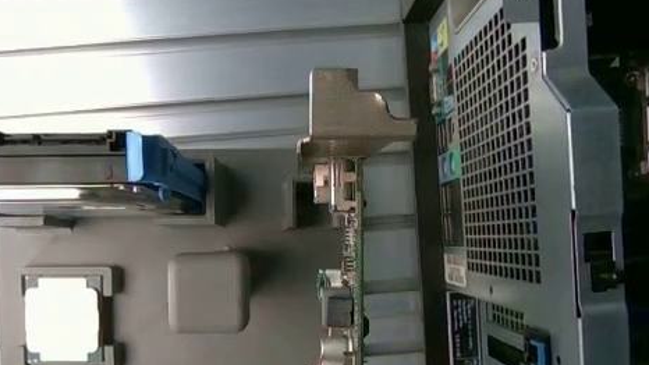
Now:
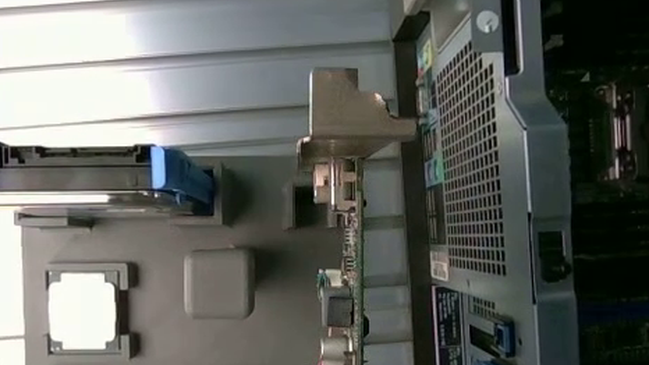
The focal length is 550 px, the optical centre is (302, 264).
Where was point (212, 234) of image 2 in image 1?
[204, 235]
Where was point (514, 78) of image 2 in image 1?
[552, 53]
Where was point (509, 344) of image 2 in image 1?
[544, 363]
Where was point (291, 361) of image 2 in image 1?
out of view
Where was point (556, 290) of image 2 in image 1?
[604, 301]
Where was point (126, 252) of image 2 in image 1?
[110, 255]
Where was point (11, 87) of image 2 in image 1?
out of view
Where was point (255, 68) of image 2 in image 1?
[252, 53]
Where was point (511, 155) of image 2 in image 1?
[549, 142]
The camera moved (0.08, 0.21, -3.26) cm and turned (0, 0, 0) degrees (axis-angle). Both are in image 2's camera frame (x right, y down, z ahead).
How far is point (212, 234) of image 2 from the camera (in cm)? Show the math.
In image 1: (204, 235)
Lens distortion: small
Corrected for the turn = (204, 235) rotated by (0, 0, 0) degrees = (204, 235)
Disparity in x = 204 - 212 = -8 px, too small to triangulate
Depth ~ 37.2 cm
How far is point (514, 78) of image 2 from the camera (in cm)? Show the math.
In image 1: (552, 53)
Lens distortion: small
Corrected for the turn = (552, 53) rotated by (0, 0, 0) degrees = (552, 53)
Disparity in x = 552 - 514 = 38 px
Pixels from centre = 552 - 302 = 250 px
Depth = (focal length * move right - pixels from centre * move ahead) / disparity = (550 * 0.08 - 250 * (-3.26)) / 38 = (44 - (-815)) / 38 = 859 / 38 = 22.6 cm
